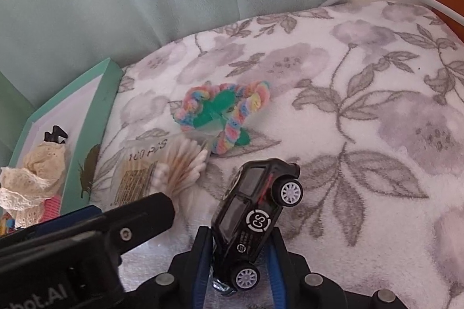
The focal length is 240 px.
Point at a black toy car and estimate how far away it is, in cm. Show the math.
Pixel: (255, 216)
Opposite edges: (218, 207), (270, 234)
Apparent span = sqrt((270 - 218)**2 + (234 - 207)**2) = 59 px
Real span ~ 2.8 cm
Depth = focal length * real span / apparent span = 240 * 2.8 / 59 = 11.4 cm
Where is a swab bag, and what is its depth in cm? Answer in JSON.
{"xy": [152, 172], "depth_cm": 13.4}
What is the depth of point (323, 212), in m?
0.124
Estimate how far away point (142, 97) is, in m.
0.236
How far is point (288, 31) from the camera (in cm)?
20.8
